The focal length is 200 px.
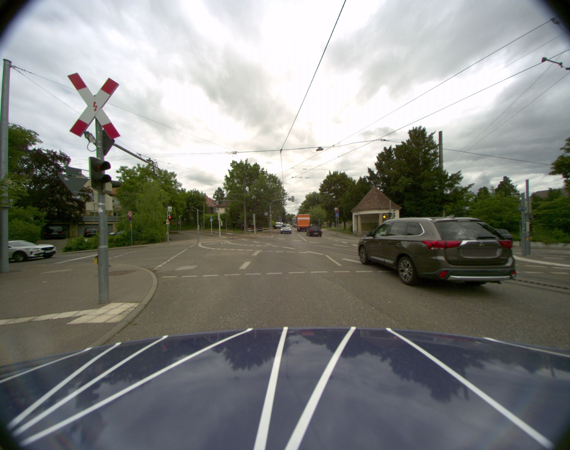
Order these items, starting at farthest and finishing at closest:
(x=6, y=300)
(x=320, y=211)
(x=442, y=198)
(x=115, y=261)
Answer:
(x=320, y=211)
(x=442, y=198)
(x=115, y=261)
(x=6, y=300)

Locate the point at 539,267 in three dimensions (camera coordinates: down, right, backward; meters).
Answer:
(0.62, 3.95, -3.11)

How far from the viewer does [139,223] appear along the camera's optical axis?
21.8 meters

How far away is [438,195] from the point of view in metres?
20.4

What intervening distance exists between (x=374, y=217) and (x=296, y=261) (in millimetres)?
20085

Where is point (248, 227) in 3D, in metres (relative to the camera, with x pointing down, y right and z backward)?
(0.13, -7.31, -38.86)

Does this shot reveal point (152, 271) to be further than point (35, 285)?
Yes

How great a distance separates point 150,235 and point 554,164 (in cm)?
3164

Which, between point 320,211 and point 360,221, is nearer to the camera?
point 360,221

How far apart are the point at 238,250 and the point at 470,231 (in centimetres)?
1204

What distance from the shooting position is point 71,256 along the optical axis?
15525mm

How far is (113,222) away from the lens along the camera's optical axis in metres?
37.0

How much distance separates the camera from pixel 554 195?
36300mm

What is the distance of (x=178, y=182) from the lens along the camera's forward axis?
44.2 m

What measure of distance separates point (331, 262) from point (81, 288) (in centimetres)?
857

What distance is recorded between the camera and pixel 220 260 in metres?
9.94

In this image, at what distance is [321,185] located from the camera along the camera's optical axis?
41740mm

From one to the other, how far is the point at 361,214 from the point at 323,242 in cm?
797

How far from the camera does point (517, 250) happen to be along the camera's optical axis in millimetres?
3173

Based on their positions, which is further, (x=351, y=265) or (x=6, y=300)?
(x=351, y=265)

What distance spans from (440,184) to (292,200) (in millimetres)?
20198

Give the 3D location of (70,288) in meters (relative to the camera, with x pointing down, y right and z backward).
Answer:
(1.82, -6.42, -5.97)

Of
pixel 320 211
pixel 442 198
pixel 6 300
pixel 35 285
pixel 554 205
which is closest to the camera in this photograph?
pixel 6 300
